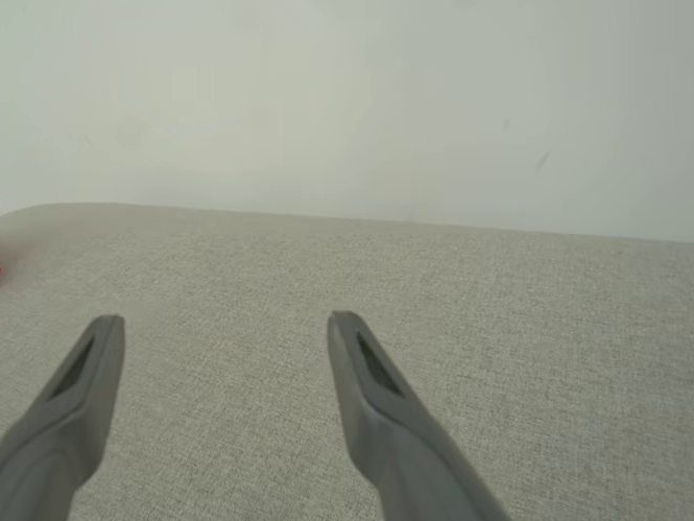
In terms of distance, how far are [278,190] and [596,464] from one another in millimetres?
504

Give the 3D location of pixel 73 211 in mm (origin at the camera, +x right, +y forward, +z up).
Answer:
(-306, 539, 59)

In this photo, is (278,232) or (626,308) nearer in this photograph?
(626,308)

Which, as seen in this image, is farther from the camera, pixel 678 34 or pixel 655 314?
pixel 678 34

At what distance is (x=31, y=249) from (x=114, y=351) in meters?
0.41

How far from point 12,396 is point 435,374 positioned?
21.9 cm

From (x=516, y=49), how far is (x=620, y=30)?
0.08 metres

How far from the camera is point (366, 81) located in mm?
549

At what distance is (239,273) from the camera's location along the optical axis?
339mm

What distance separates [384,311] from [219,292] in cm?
10.5

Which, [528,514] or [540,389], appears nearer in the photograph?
[528,514]

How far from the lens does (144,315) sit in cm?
29.6

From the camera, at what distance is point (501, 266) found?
32.2cm

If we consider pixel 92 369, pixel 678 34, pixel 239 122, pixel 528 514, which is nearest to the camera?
pixel 92 369

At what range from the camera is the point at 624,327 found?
26.2 cm

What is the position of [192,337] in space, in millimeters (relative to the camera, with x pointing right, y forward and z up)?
(-85, 273, -42)

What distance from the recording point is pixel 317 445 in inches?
8.03

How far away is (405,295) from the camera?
0.981ft

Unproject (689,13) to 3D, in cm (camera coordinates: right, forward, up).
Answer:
(25.2, 44.8, 18.4)

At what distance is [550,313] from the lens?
27.6cm

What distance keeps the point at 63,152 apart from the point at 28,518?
81.5 centimetres

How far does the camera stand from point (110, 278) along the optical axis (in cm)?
34.7

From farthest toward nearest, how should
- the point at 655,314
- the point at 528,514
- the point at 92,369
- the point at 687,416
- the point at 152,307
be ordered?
the point at 152,307 → the point at 655,314 → the point at 687,416 → the point at 528,514 → the point at 92,369
